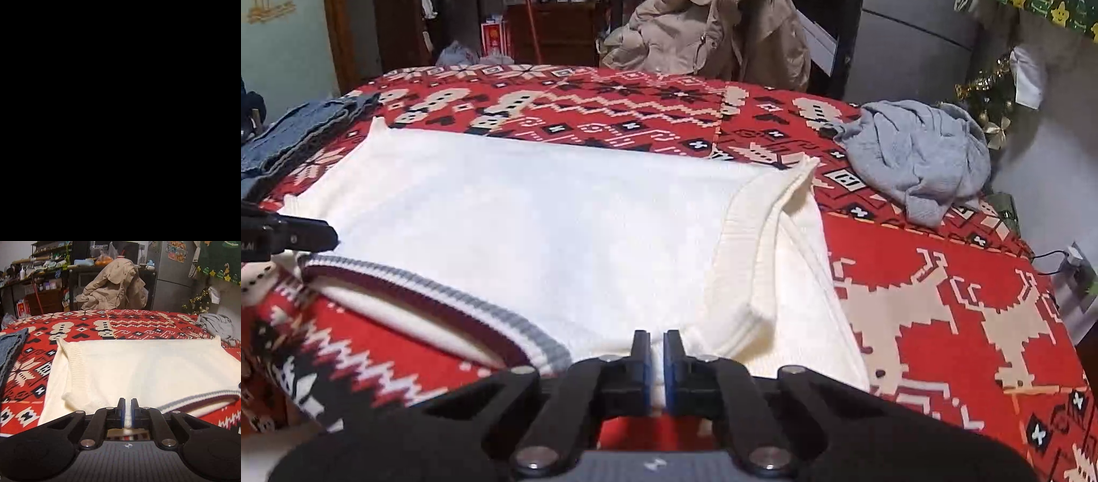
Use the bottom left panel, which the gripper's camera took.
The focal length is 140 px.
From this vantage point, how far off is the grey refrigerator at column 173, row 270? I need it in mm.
1254 mm.
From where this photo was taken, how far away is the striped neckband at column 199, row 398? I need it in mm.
165 mm.
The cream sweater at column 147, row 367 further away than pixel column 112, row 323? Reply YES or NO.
NO.
